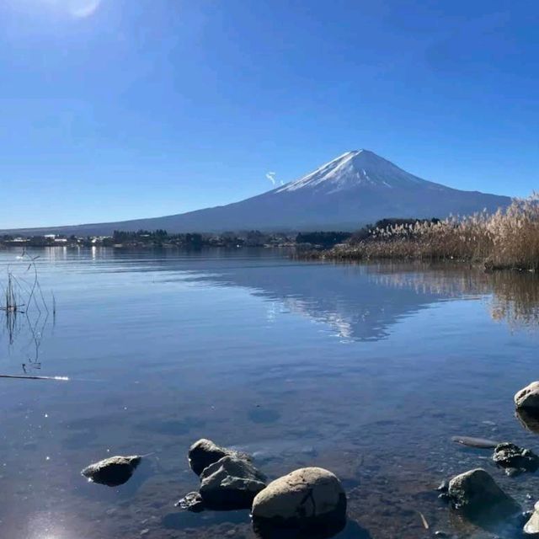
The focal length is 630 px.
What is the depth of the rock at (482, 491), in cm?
295.1
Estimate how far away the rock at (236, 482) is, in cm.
304.9
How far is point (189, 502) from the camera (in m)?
3.010
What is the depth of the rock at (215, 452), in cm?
339.7
